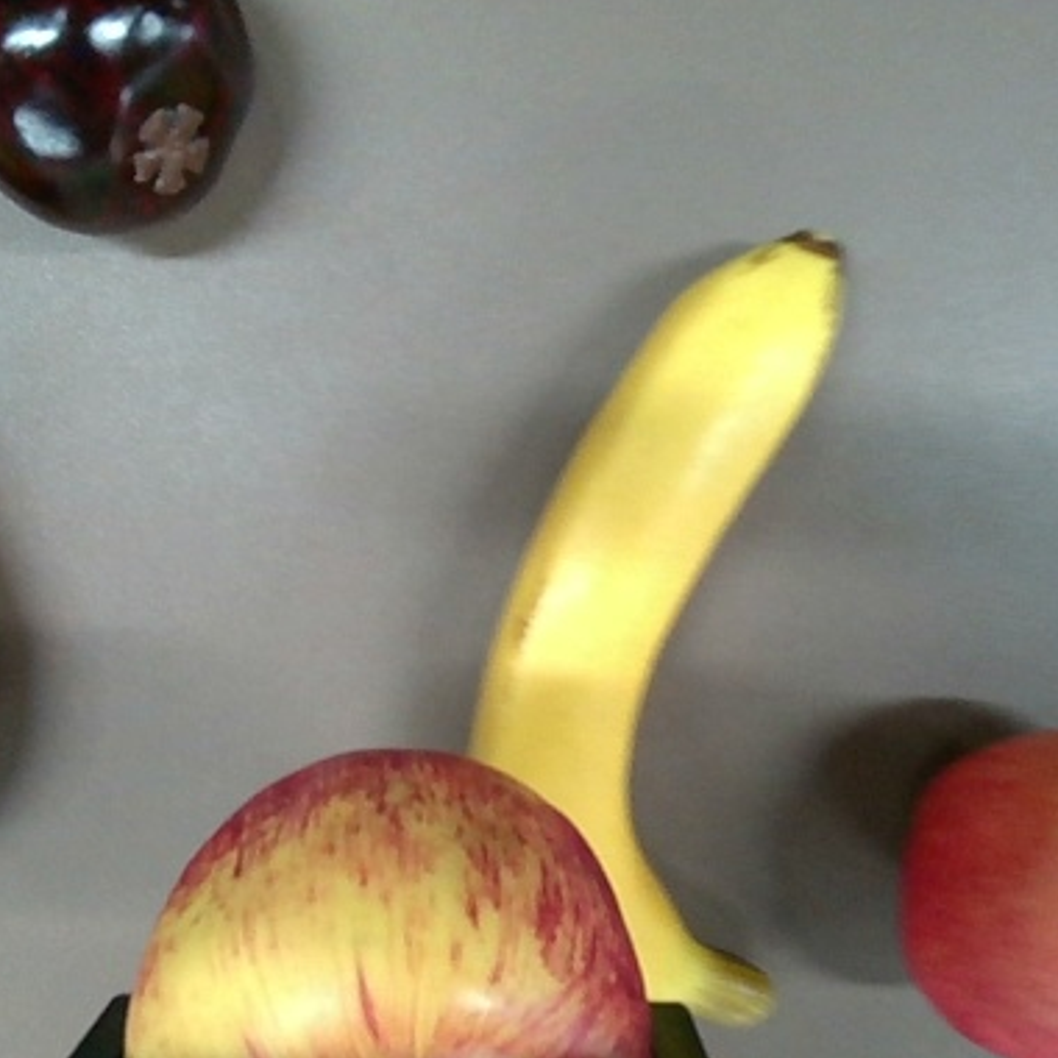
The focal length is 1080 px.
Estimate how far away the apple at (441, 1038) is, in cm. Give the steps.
Physical size ≈ 6.3 cm
Endpoints: (126, 1038), (650, 1038)
Apparent size = 650 − 126 = 524 px
Depth = focal length × physical size ÷ apparent size = 1080 × 6.3 ÷ 524 = 13.0 cm
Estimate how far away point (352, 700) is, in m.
0.276
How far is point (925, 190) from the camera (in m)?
0.245
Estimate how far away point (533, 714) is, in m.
0.236
